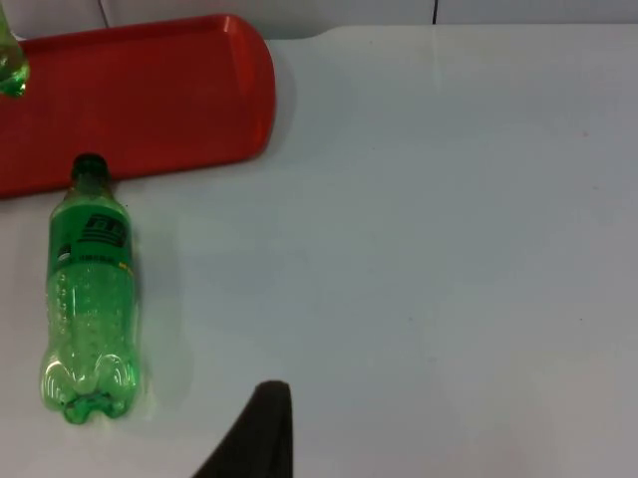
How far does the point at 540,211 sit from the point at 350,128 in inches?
7.89

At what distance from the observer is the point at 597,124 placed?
59.9cm

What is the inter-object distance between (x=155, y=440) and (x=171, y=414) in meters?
0.020

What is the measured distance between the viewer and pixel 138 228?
21.00 inches

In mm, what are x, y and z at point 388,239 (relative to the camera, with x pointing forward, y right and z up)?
(515, 60, 14)

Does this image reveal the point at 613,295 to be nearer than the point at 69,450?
No

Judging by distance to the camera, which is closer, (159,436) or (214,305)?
(159,436)

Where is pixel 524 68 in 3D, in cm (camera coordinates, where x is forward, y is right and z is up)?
(66.2, 22.4, 20.4)

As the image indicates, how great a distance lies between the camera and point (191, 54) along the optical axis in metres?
0.700

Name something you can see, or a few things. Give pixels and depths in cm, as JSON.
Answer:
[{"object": "tray", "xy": [159, 90], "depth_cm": 65.8}]

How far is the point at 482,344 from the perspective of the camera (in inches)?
17.62

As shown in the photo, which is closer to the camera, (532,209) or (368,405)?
(368,405)

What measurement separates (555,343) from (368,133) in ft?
0.893

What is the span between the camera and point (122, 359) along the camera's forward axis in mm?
405

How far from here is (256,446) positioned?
0.284ft

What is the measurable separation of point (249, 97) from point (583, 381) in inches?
16.33

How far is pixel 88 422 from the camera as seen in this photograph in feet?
1.378

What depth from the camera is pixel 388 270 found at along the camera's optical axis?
49.4 cm
